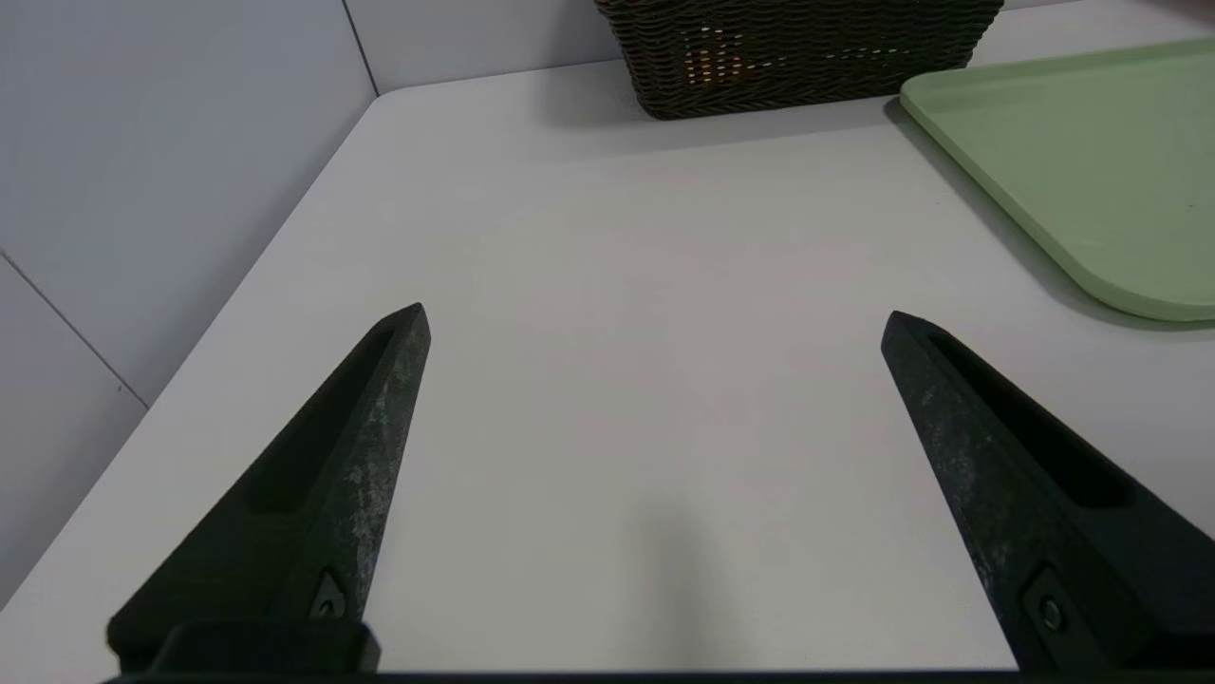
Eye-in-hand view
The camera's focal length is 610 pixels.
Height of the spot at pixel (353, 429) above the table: 4.8 inches
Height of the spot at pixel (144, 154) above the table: 3.1 inches
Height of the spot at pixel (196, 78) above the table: 3.7 inches
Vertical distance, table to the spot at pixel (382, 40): 1.8 inches
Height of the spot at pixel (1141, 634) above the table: 4.5 inches
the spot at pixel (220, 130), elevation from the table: 2.5 inches
